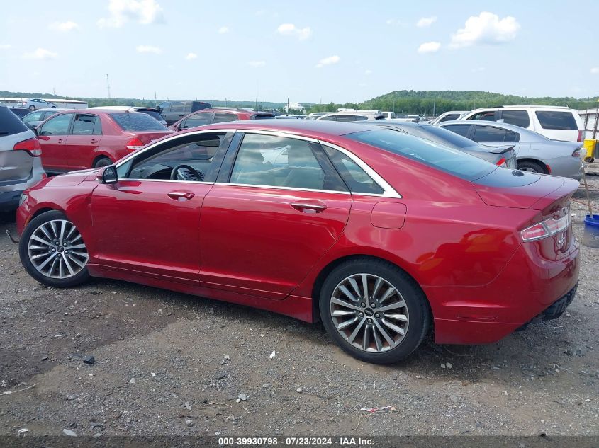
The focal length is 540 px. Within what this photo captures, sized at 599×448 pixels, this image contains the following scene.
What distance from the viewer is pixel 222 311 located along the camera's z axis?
4617 millimetres

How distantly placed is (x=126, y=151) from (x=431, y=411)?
8298mm

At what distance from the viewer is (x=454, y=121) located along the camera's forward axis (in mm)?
11703

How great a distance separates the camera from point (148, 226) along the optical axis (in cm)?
448

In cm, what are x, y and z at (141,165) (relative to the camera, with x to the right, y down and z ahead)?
(-138, -51, 473)

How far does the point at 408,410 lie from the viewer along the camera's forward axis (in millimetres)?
3201

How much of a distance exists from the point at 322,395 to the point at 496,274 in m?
1.30

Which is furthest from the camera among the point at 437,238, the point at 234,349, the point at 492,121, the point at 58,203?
the point at 492,121

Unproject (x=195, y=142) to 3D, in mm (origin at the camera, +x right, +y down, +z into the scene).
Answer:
(-879, -688, 4559)

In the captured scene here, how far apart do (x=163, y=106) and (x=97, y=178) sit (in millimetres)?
25743

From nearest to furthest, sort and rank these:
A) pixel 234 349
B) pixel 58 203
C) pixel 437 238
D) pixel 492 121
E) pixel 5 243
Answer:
pixel 437 238 < pixel 234 349 < pixel 58 203 < pixel 5 243 < pixel 492 121

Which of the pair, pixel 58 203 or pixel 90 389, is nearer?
pixel 90 389

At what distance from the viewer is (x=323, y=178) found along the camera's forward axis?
12.6 ft

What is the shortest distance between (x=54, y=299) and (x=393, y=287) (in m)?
3.11

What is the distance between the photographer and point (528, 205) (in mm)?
3322

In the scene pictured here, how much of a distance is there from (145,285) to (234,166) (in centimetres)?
159

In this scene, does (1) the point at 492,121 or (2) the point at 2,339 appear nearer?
(2) the point at 2,339

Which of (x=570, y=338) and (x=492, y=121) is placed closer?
(x=570, y=338)

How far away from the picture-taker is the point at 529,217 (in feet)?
10.7

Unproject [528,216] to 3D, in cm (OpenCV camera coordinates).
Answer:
(138, -4, 327)

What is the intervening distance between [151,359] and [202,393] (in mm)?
608

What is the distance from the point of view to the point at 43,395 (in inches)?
130

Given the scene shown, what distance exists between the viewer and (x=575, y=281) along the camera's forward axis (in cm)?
367
